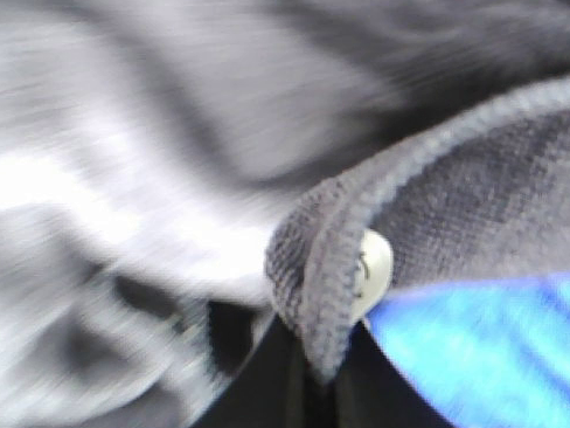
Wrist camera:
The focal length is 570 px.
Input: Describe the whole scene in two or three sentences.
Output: A close-up shows rumpled grey fabric with a lighter edge, folded around a small pale round piece near the middle. A bright blue area lies at the lower right, and blurry grey and white folds fill the left and top. Dark gripper parts show at the bottom edge.
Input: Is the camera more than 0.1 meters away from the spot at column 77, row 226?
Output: yes
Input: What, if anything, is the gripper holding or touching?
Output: It appears to be pinching a fold of grey fabric.
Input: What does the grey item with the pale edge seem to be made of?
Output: Soft woven or knitted fabric
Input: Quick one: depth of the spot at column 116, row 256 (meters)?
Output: 0.193 meters
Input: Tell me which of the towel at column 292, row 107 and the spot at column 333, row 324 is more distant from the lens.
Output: the towel at column 292, row 107
